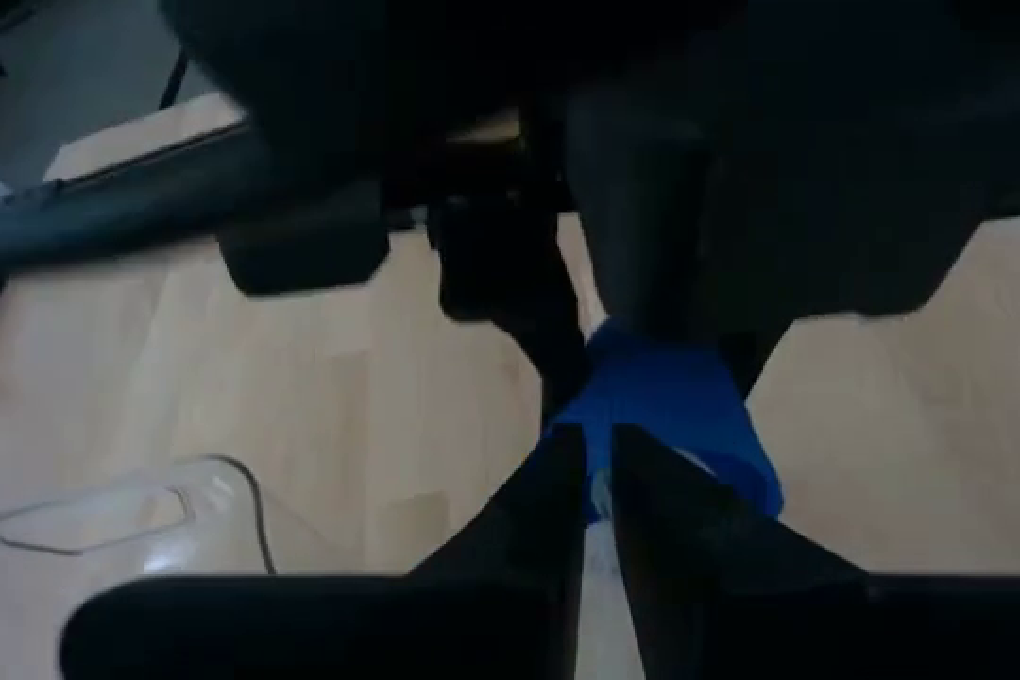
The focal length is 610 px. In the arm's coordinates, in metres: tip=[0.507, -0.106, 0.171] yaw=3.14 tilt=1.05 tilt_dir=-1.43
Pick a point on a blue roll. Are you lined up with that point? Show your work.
Blue roll: pixel (679, 420)
Where the gripper would land if it went straight down: (671, 659)
Error right in the picture: about 0.015 m
Error up in the picture: about 0.017 m
Picture right, in the arm's axes = (cos(yaw), sin(yaw)) = (cos(3.14), sin(3.14)) = (-1.000, 0.002)
Picture up, in the arm's axes = (-sin(yaw), cos(yaw)) = (-0.002, -1.000)
Move = error right * picture right + error up * picture up = 0.015 * (-1.000, 0.002) + 0.017 * (-0.002, -1.000) = (-0.015, -0.017) m
New position = tip + move = (0.507, -0.106) + (-0.015, -0.017) = (0.492, -0.123) m
Length of the move = sqrt((-0.015)^2 + (-0.017)^2) = 0.023 m
Lined up (within 0.02 m)? 0.023 >= 0.02, so no
